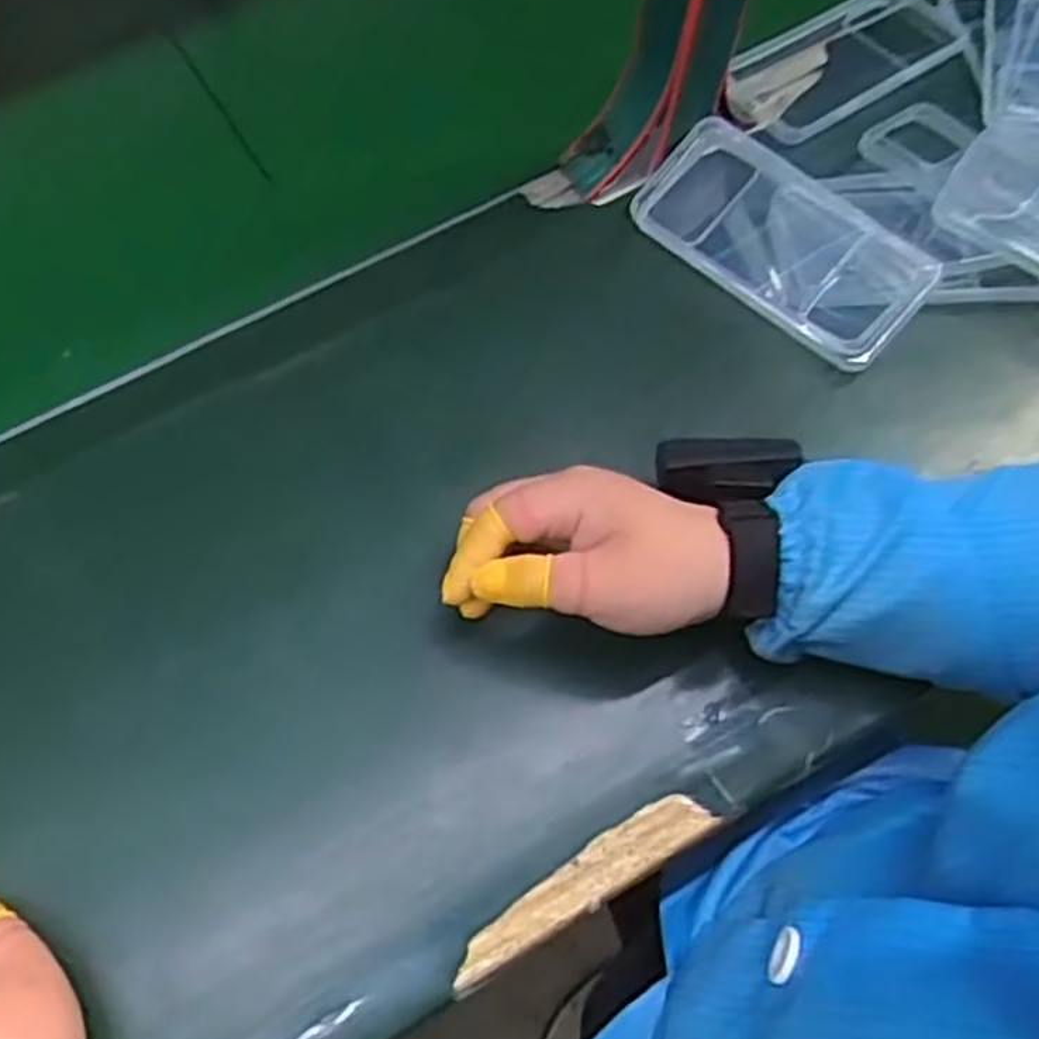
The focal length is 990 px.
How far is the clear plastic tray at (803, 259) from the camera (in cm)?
62.5
